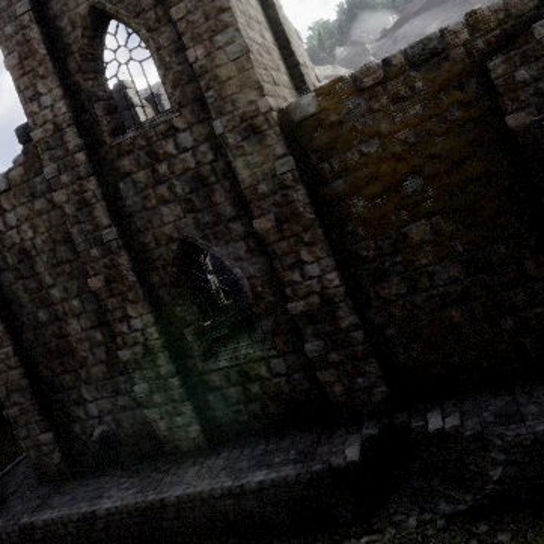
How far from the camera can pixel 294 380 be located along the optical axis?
11.7m

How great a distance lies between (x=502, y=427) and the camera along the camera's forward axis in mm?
9003

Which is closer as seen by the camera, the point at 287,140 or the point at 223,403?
the point at 287,140

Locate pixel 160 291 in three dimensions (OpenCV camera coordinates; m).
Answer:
(-2.80, 0.43, 11.99)

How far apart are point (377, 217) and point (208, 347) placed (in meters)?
5.33

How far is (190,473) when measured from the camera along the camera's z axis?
39.2ft

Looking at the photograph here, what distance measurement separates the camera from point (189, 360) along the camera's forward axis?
12.3 metres

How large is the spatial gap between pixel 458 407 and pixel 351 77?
6945 mm

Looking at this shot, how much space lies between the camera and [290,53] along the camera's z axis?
14164mm

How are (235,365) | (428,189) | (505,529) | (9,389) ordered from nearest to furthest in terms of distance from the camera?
1. (505,529)
2. (428,189)
3. (235,365)
4. (9,389)

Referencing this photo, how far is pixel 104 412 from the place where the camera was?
13.6 m

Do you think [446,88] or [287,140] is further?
[287,140]

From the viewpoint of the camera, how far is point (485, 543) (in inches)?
340

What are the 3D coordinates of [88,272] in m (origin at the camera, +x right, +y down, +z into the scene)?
(-4.69, -0.04, 12.07)

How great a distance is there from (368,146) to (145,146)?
520 cm

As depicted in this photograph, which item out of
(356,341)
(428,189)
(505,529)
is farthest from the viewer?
(356,341)

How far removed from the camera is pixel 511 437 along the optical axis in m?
8.71

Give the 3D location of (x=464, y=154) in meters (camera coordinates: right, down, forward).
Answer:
(3.74, -2.34, 9.44)

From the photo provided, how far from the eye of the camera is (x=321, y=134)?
32.9 ft

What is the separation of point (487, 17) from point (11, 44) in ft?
35.6

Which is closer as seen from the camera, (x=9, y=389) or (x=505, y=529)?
(x=505, y=529)

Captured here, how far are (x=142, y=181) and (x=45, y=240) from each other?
344 cm

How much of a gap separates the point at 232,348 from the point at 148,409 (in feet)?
8.95
